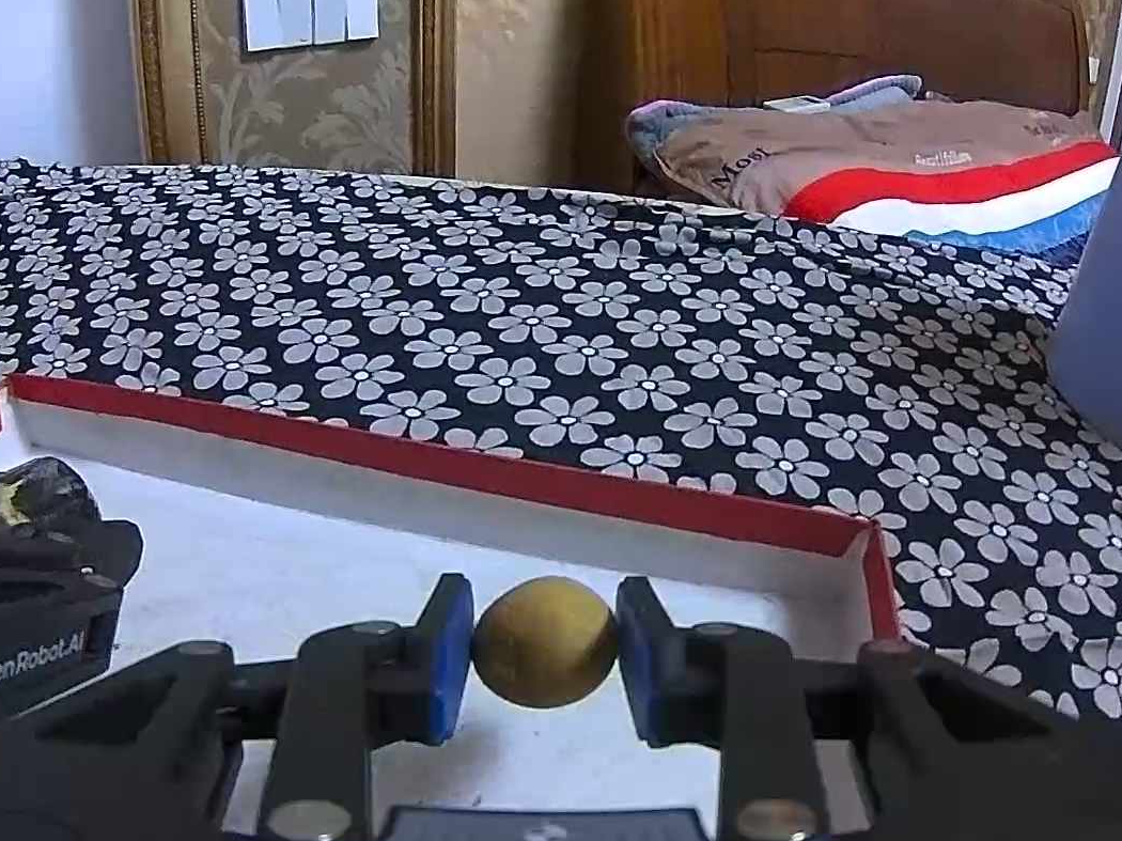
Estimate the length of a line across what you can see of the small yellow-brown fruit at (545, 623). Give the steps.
Physical size ~ 2.4 cm
Opposite edges: (545, 576), (545, 710)
Apparent size = 710 - 576 = 134 px
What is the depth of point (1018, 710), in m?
0.067
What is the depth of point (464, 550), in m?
0.252
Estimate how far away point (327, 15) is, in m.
0.894
